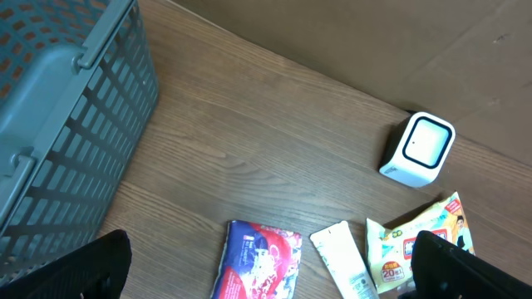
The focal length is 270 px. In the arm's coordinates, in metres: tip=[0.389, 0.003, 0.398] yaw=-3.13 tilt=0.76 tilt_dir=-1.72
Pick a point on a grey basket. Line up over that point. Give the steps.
Grey basket: pixel (80, 88)
Spot straight below the gripper: (231, 234)
Gap right in the picture ≈ -0.154 m
Gap up in the picture ≈ 0.131 m
Picture right, in the arm's axes = (cos(yaw), sin(yaw)) = (cos(-3.13), sin(-3.13)) = (-1.000, -0.012)
Picture up, in the arm's axes = (-sin(yaw), cos(yaw)) = (0.012, -1.000)
Move = gap right × picture right + gap up × picture up = -0.154 × (-1.000, -0.012) + 0.131 × (0.012, -1.000) = (0.156, -0.129) m
Target = tip + move = (0.389, 0.003) + (0.156, -0.129) = (0.545, -0.126) m
Length of the move = √(0.156² + (-0.129)²) = 0.202 m
Lined up before the move (within 0.02 m)? 0.202 ≥ 0.02, so no
